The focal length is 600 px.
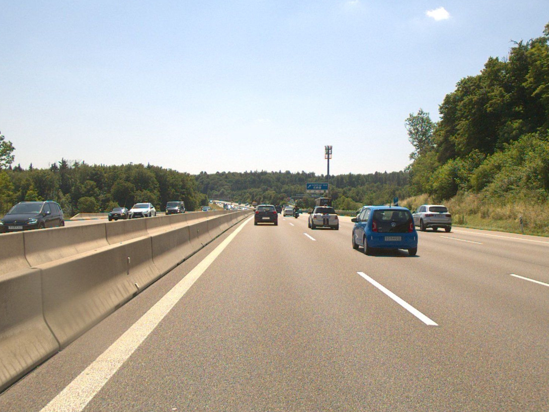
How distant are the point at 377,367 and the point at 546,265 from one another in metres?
11.6

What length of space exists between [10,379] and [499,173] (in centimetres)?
5939

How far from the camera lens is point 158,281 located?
38.2ft

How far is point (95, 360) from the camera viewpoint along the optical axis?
581cm

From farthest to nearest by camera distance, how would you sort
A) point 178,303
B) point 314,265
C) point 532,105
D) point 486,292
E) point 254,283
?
point 532,105 → point 314,265 → point 254,283 → point 486,292 → point 178,303

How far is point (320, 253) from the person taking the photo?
18.3 metres

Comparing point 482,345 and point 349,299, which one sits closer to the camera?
point 482,345

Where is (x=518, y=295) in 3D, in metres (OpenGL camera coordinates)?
(4.14, -1.45, -10.14)

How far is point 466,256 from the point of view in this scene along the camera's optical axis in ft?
58.9

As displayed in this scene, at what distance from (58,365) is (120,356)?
0.58m

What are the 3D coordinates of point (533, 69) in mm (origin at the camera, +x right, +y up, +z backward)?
(27800, 13964, -63685)

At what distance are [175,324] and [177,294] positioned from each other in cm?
245

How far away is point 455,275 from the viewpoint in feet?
42.9

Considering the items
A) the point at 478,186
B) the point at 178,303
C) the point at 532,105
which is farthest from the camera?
the point at 532,105

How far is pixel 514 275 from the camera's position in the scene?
1311 centimetres

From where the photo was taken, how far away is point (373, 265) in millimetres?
14642

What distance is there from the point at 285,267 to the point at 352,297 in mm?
4560

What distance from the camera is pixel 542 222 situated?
40.4 metres

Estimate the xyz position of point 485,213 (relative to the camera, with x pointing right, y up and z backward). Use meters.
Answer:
(18.70, -0.63, -53.00)

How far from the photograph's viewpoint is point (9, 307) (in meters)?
5.28

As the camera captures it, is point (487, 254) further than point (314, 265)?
Yes

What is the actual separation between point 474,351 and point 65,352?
4.23m

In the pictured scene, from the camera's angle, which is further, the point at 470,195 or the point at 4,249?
the point at 470,195
